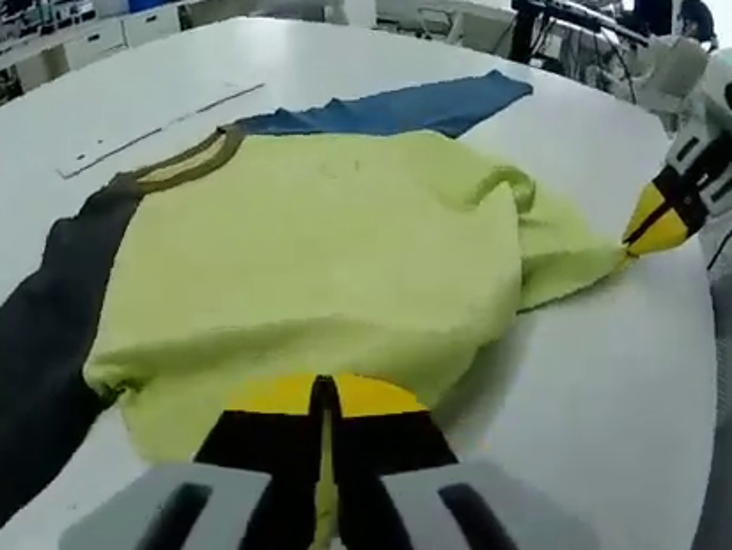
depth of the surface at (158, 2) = 65.7 inches.
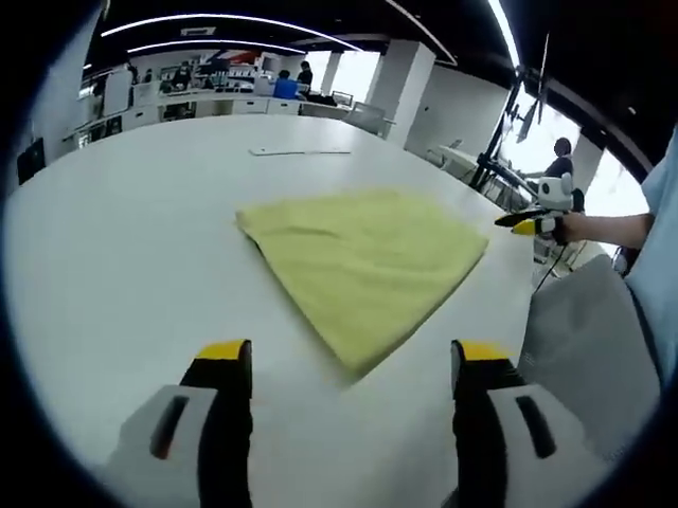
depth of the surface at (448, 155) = 82.8 inches.
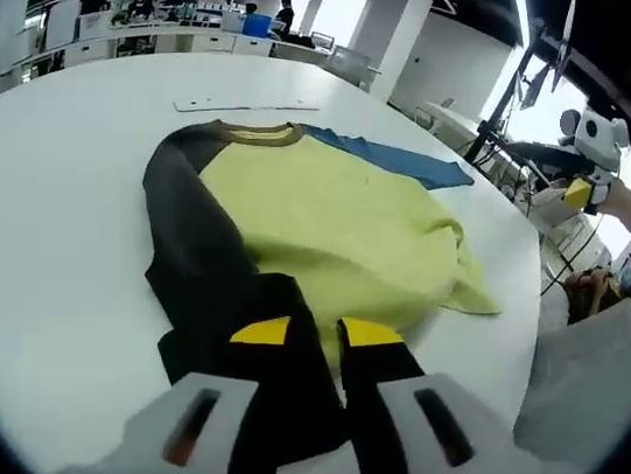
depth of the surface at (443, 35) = 126.7 inches.
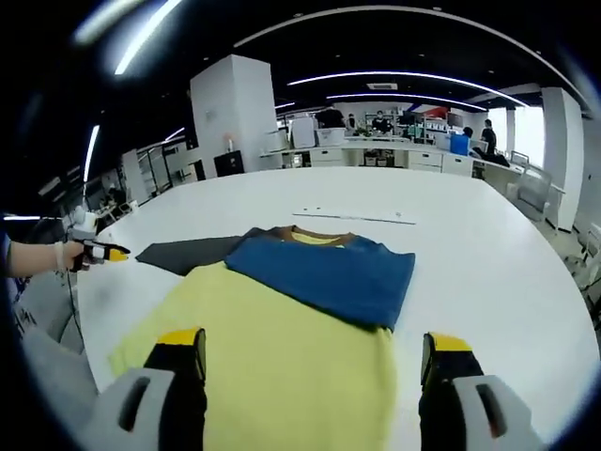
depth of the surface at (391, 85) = 169.5 inches.
